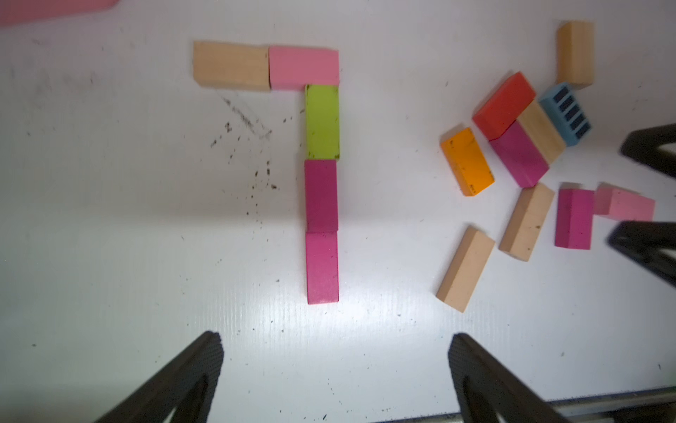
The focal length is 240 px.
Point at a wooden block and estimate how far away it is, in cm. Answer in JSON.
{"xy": [475, 249], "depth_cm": 23.2}
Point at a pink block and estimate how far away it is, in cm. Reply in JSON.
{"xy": [301, 66], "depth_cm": 20.0}
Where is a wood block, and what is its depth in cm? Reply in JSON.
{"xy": [517, 244], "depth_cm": 23.8}
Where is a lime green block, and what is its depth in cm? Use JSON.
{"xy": [322, 122], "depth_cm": 20.5}
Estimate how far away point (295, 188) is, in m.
0.216
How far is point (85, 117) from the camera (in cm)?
19.1
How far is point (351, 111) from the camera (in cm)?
22.2
